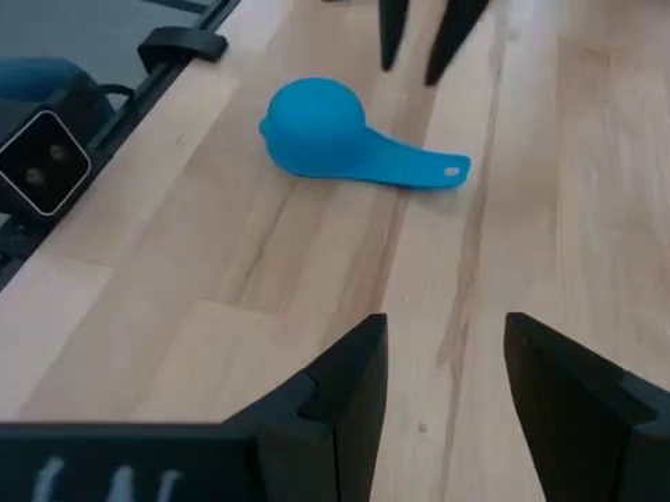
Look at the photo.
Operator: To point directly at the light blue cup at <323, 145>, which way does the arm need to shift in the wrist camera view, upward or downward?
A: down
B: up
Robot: B: up
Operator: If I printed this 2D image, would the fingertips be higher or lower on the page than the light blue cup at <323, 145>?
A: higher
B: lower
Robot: B: lower
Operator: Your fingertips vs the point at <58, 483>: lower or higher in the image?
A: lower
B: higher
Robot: B: higher
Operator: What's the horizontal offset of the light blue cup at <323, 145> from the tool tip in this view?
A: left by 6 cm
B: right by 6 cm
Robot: A: left by 6 cm
